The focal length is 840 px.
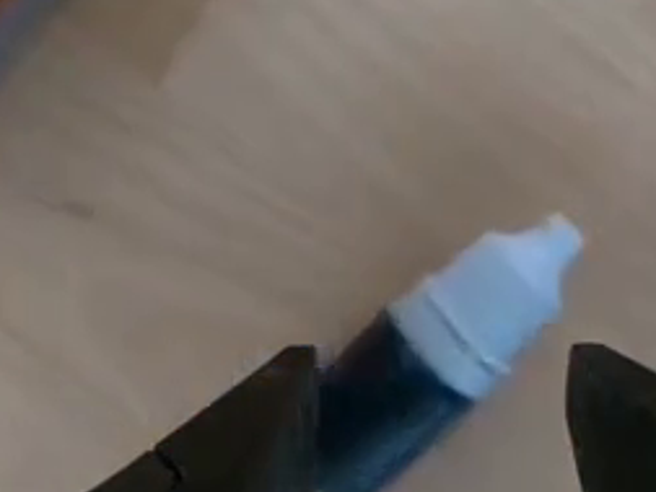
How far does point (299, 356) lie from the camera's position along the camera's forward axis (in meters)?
0.103

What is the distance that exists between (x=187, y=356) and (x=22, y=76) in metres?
0.050

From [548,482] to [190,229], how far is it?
0.067 metres

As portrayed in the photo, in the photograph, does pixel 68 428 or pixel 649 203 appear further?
pixel 68 428

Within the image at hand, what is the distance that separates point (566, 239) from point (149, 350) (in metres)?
0.067

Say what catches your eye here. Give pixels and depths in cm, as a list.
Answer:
- small dark bottle (418,366): 11.7 cm

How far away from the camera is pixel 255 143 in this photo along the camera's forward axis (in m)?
0.125

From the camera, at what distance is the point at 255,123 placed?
0.409ft

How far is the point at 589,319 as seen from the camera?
121 millimetres

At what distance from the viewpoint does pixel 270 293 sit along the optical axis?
12.9 centimetres

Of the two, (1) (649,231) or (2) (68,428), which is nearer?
(1) (649,231)

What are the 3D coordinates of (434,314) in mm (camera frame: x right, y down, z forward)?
(15, 10, 118)

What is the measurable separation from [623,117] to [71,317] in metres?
0.090

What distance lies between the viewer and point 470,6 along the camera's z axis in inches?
4.57

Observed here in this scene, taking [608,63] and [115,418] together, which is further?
[115,418]

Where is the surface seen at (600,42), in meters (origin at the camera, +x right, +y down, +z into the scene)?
(0.038, -0.028, 0.114)

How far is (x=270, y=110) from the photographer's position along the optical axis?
12.4 cm

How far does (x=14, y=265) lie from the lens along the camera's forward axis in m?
0.136
